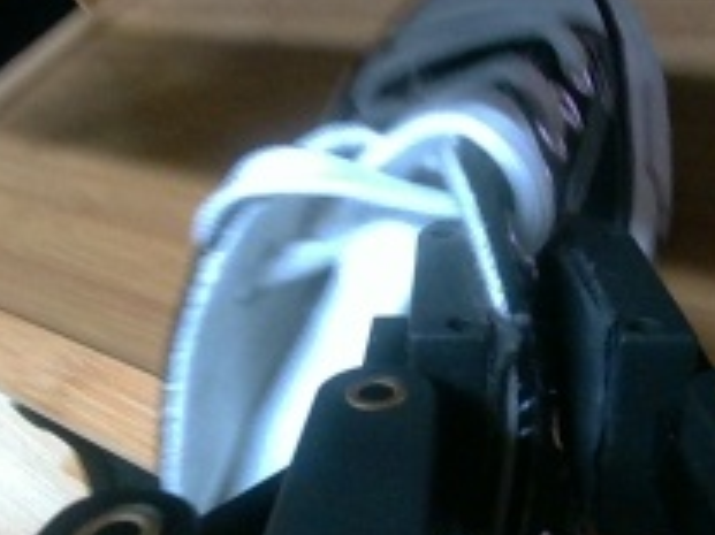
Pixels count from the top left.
d_depth(pixel (181,236), pixel (388,526)) (mm) = 187
pixel (181,236) to pixel (284,533) straight line (mm) = 196
farther one between pixel (22,12) and pixel (284,533) = pixel (22,12)
